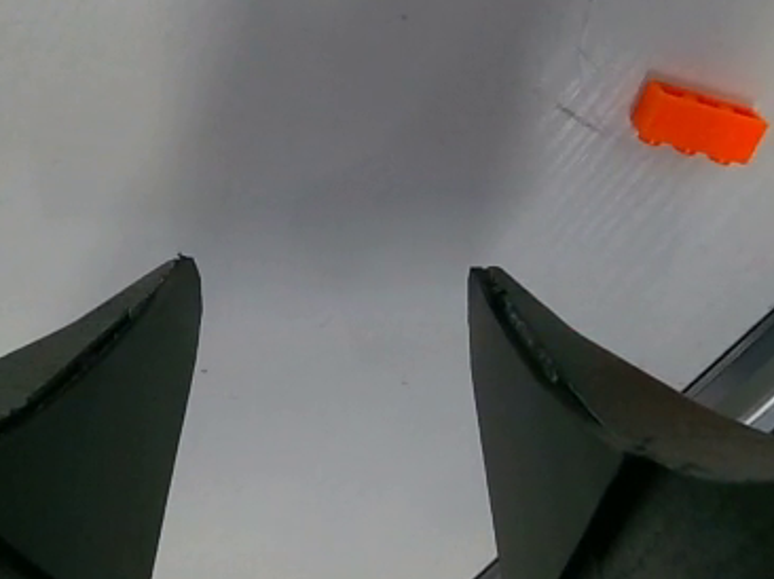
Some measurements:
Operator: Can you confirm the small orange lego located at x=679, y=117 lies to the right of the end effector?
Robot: Yes.
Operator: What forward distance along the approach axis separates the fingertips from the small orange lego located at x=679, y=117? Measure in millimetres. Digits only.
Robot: 35
